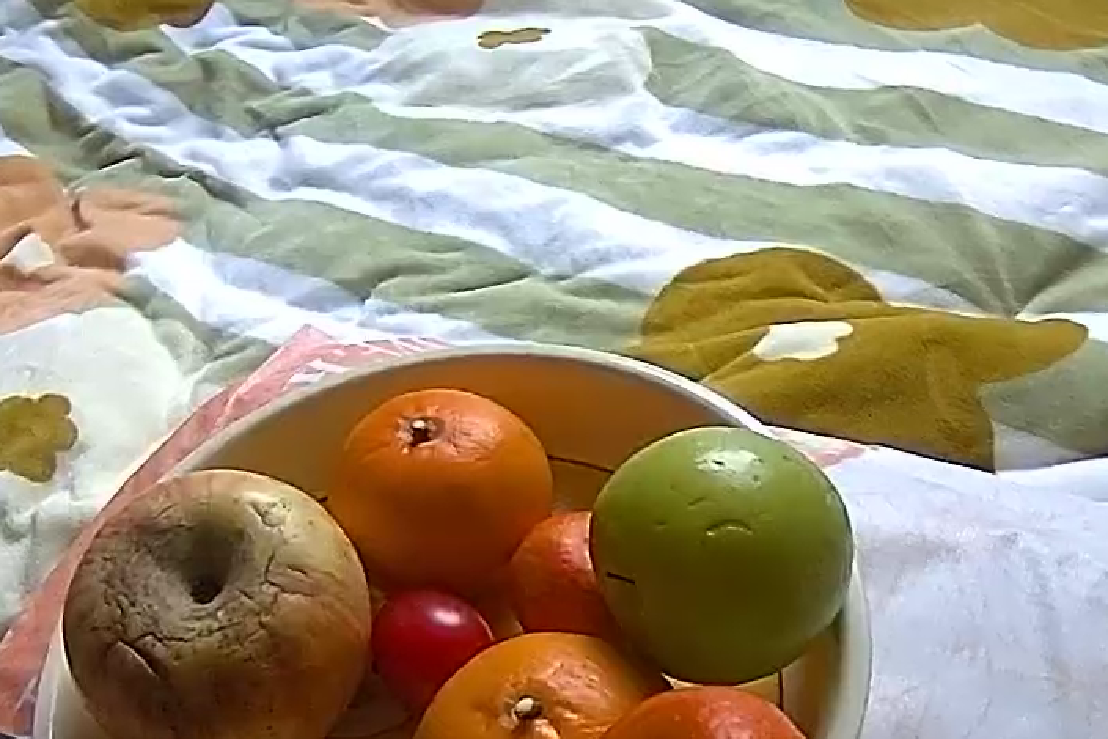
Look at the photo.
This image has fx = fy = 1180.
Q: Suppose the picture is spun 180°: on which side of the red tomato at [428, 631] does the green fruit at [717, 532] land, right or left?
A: Left.
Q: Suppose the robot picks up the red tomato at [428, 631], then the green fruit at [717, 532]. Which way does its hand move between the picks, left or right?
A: Right.
